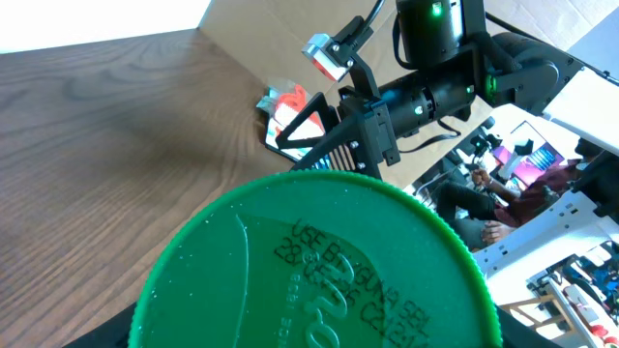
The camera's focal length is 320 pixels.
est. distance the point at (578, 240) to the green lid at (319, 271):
50.5 cm.
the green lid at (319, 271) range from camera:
6.3 cm.
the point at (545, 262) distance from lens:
44.3 cm.
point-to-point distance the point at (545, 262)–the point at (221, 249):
52.8 cm.
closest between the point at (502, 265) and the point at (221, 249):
The point at (221, 249).
